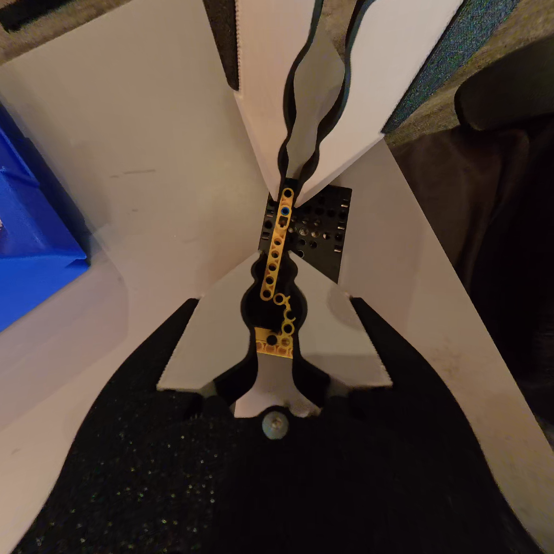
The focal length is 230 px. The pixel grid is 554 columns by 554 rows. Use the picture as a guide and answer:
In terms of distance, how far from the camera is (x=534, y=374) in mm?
227

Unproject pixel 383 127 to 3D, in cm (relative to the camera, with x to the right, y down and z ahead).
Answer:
(4.4, -6.1, 9.5)

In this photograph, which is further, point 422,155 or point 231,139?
point 422,155

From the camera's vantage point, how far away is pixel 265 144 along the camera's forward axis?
109 millimetres

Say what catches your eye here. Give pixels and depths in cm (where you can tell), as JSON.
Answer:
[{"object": "black perforated plate", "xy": [323, 239], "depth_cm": 16.1}, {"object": "yellow block", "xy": [274, 341], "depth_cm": 14.1}, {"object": "yellow beam", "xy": [271, 269], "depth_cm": 14.4}, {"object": "white bench", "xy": [135, 150], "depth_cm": 18.9}, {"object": "curved yellow link", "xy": [286, 312]}, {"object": "blue bin", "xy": [30, 224], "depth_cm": 13.5}]

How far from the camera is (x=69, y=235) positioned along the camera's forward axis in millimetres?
156

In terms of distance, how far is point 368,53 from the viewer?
3.00 inches

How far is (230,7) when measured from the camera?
73 mm

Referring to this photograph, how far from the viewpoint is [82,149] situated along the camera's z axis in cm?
19.0

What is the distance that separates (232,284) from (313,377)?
5.3 centimetres

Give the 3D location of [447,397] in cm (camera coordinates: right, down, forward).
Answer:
(4.5, 3.2, 6.1)

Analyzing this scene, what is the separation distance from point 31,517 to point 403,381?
29.6 centimetres

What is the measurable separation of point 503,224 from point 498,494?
0.316 m

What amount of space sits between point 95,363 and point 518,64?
537 mm

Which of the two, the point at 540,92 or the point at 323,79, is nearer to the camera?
the point at 323,79

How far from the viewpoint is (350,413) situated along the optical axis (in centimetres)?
6.2

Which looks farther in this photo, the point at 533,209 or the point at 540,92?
the point at 540,92

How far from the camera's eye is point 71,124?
0.625 ft
